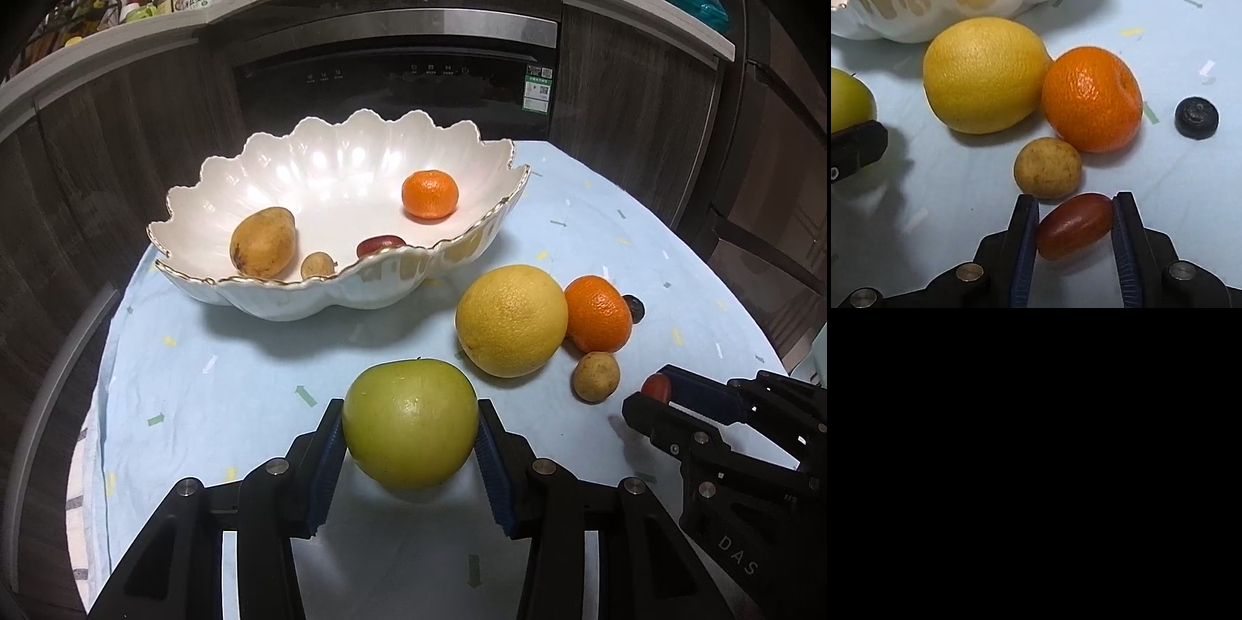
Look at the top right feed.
(1) Give your best guess for how wide the small brown fruit at (1047, 168) is.
Solution: about 2.7cm
(2) The small red oval fruit at (1073, 225) is how far from the dark blue-black fruit at (1197, 117)?
Solution: about 8.3cm
(3) What's the depth of the dark blue-black fruit at (1197, 117) in this frame?
Solution: about 15.7cm
